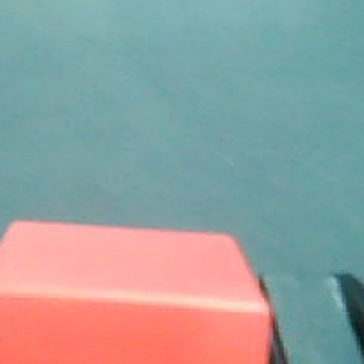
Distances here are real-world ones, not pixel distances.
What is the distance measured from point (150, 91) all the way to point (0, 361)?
1.566 ft

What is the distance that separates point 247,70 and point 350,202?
5.50 inches

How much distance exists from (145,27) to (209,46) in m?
0.052

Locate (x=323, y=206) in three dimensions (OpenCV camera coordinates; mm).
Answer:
(74, 12, 478)

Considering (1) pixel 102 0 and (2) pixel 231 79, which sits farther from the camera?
(1) pixel 102 0

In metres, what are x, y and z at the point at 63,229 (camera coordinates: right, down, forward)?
(-0.015, 0.006, 0.112)

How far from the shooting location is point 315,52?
1.968 ft

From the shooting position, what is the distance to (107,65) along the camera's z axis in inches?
23.17

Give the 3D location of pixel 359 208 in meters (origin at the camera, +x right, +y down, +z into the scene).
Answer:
(0.092, 0.013, 0.477)

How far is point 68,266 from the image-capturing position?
9.9 centimetres

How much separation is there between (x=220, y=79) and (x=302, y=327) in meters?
0.488

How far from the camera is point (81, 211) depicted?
47.4 cm

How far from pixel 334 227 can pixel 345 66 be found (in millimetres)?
158

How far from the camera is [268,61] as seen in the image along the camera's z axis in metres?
0.592

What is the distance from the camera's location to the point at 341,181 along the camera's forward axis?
0.494 m

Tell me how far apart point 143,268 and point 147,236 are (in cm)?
1.2

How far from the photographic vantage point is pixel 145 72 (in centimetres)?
58.1

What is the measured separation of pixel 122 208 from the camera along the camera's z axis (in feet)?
1.563

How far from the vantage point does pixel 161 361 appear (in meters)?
0.094
